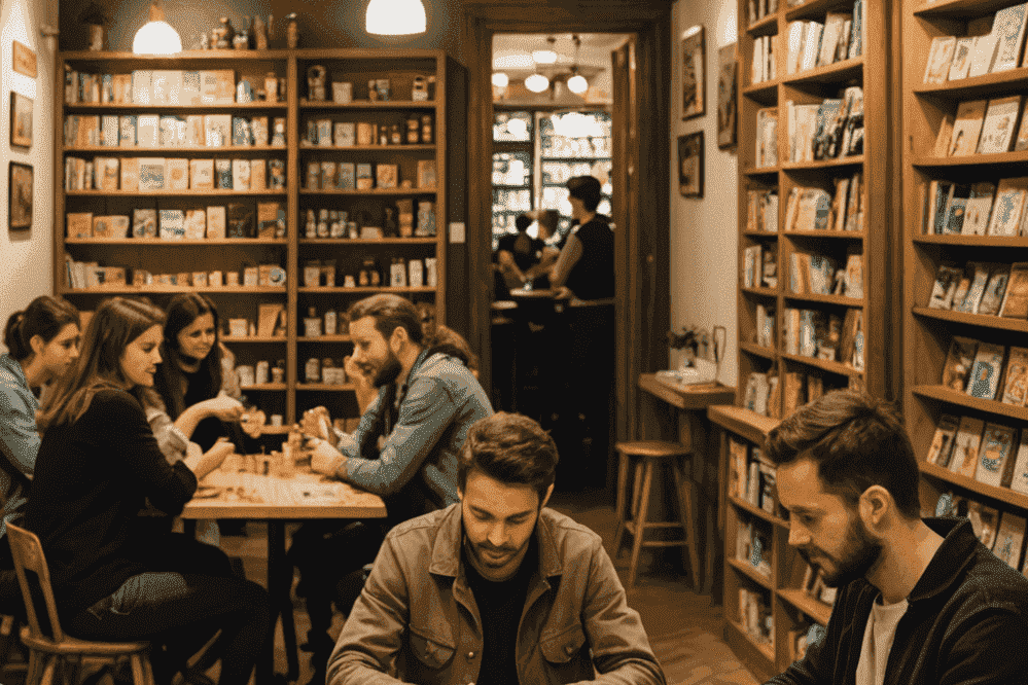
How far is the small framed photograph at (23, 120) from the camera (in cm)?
711.3
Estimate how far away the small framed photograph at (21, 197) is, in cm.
710.2
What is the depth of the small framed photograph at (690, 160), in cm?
732.8
